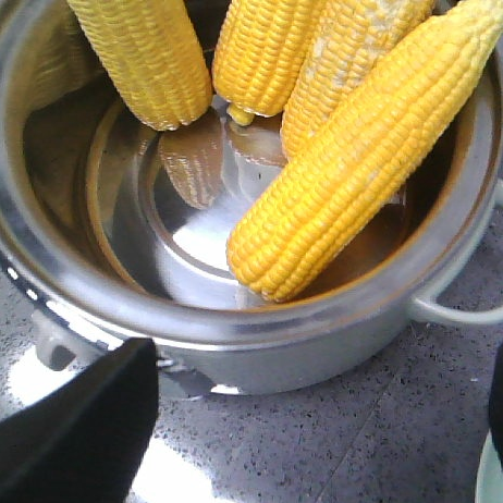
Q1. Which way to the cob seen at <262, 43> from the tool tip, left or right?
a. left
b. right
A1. a

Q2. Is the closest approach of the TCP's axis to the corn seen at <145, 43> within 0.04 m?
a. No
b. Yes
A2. a

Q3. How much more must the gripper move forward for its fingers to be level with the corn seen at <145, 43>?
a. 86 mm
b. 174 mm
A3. b

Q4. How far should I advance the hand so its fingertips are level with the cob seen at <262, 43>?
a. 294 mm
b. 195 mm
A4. b

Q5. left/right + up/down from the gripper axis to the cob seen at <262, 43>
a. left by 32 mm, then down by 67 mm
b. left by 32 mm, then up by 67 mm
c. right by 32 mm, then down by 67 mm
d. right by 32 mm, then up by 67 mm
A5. b

